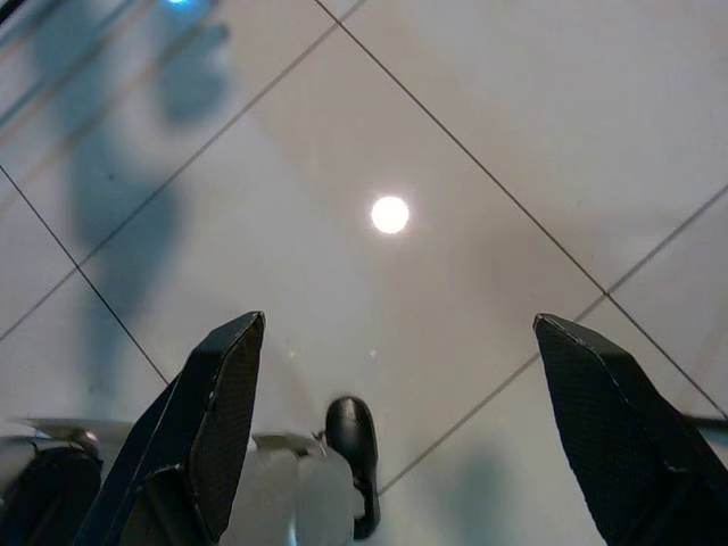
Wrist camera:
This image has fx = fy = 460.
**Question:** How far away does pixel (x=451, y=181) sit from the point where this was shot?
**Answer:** It's 26.3in away.

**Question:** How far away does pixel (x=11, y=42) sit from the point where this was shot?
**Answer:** It's 33.0in away.

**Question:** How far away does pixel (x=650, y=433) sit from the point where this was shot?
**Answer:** It's 2.8in away.

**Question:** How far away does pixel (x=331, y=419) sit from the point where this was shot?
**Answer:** It's 24.6in away.

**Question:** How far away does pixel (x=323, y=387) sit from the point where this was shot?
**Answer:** It's 25.3in away.

